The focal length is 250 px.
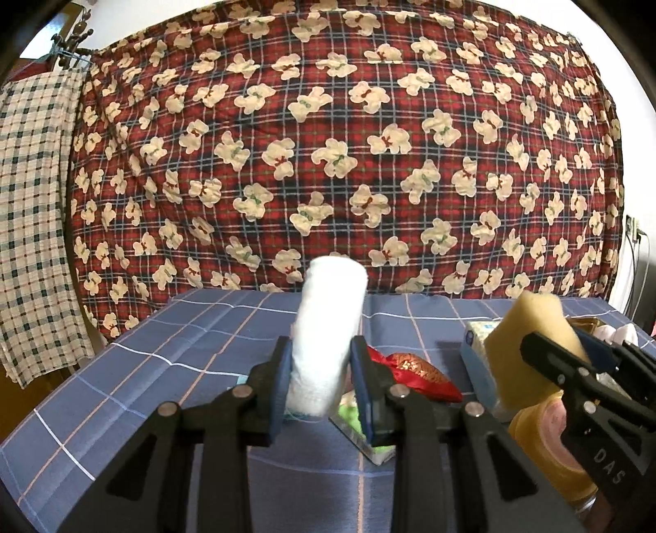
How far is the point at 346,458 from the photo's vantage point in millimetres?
159

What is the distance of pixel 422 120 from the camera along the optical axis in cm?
35.0

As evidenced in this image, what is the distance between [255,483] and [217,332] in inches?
9.69

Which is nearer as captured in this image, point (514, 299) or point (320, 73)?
point (320, 73)

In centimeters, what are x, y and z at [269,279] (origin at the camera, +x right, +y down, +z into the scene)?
(-10.4, -0.1, 50.3)

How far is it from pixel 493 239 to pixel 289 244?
0.410 m

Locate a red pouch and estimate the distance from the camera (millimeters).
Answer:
[414, 371], 198 millimeters

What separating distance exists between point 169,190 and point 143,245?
18.5 centimetres

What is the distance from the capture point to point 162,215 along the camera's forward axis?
485 millimetres

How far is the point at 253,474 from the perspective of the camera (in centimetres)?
13.9

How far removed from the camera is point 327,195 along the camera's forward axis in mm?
413

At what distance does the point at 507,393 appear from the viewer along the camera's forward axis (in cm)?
11.4

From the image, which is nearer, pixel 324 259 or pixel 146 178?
pixel 324 259

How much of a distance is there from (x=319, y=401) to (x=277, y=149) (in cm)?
41.1

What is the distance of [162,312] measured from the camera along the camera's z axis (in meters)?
0.396

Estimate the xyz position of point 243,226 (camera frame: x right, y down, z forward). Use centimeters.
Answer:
(-14.5, -10.1, 44.5)

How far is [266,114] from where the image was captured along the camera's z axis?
368 mm

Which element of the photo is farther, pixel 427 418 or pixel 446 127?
pixel 446 127
